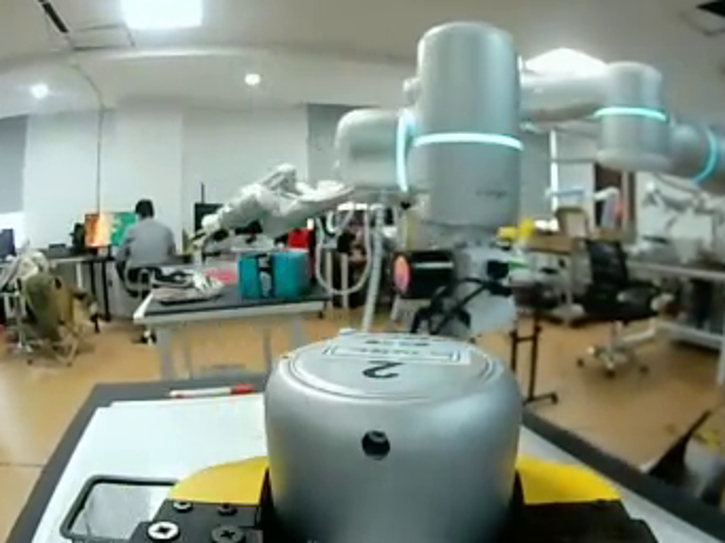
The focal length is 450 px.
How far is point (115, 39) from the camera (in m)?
2.84
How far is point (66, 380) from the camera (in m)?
2.45
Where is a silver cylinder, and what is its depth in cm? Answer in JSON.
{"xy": [467, 147], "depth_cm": 36.4}
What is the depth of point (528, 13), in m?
2.95
